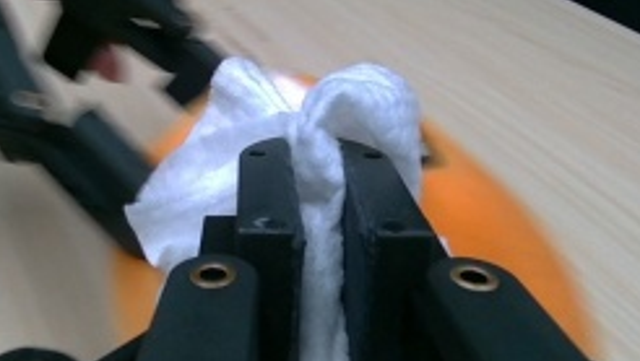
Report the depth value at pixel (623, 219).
0.319 metres

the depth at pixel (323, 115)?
0.095 metres

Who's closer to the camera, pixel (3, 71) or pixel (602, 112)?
pixel (3, 71)

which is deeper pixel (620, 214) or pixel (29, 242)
pixel (620, 214)

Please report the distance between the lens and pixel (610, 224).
0.315 metres

